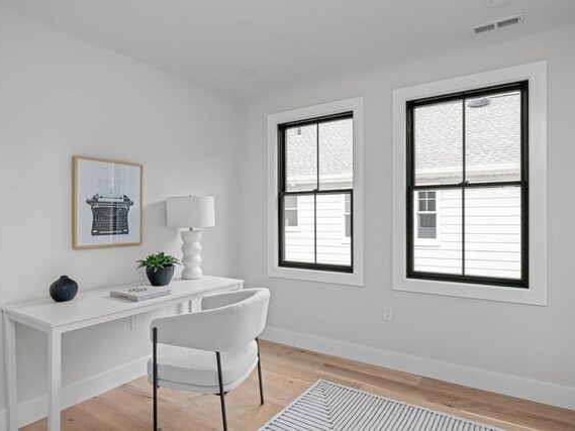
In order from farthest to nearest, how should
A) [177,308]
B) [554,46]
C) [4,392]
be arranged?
[177,308]
[554,46]
[4,392]

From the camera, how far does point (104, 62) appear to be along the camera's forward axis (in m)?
2.73

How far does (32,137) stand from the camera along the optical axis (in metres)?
2.31

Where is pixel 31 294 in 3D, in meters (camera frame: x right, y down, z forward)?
(-1.61, 0.50, 2.30)

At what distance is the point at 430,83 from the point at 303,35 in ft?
3.59

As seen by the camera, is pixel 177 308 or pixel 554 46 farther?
pixel 177 308

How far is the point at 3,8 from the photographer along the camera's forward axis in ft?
7.12

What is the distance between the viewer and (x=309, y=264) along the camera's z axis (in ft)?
12.0

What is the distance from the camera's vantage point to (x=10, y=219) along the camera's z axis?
2.20 metres

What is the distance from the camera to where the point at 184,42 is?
106 inches

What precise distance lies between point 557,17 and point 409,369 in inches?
105

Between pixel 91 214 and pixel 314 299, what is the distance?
207cm

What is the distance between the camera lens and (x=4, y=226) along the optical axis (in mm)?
2173

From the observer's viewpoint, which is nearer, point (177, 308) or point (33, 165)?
point (33, 165)

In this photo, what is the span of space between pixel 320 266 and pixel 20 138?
2.56 metres

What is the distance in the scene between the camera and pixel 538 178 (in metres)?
2.59

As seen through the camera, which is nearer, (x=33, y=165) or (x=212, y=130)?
(x=33, y=165)

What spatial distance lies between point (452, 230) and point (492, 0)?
5.16 ft

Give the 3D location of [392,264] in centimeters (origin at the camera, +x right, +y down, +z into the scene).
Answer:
(87, 41, 313)

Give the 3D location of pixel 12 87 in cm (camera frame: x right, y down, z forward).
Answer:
(-167, -78, 222)

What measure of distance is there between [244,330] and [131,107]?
2013 mm

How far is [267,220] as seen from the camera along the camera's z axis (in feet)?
12.6

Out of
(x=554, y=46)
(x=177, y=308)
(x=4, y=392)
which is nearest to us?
(x=4, y=392)
